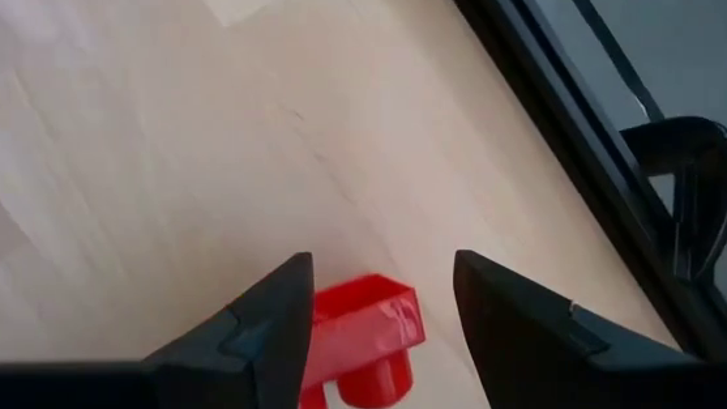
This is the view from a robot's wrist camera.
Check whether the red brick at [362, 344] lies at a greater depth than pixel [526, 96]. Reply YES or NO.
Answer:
NO
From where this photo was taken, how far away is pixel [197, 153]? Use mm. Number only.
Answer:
150
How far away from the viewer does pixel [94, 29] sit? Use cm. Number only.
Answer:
14.2
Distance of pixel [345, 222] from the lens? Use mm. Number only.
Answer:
167
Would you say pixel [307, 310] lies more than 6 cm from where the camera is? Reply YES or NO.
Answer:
YES
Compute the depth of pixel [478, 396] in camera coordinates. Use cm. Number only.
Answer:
17.9
